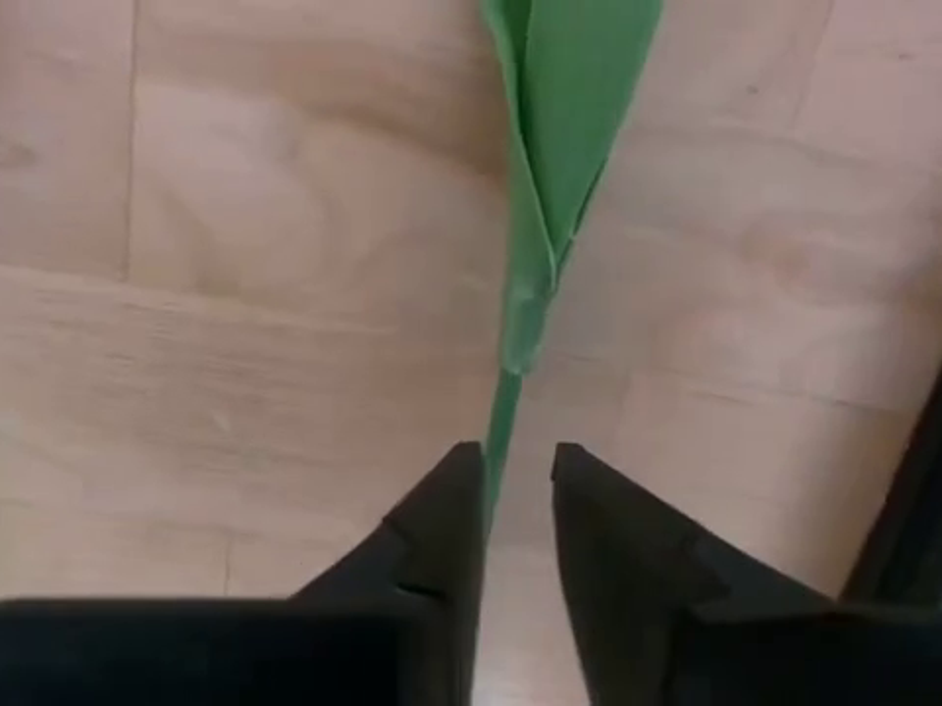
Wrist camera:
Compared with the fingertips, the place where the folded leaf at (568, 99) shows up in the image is higher.
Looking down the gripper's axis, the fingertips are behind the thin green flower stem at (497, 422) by 1.0 cm.
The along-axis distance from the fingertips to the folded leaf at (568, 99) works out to 0.6 cm.
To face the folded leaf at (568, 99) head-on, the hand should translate 0.5 cm to the right and 5.9 cm up.
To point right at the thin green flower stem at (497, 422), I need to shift 0.4 cm to the left and 0.3 cm up.
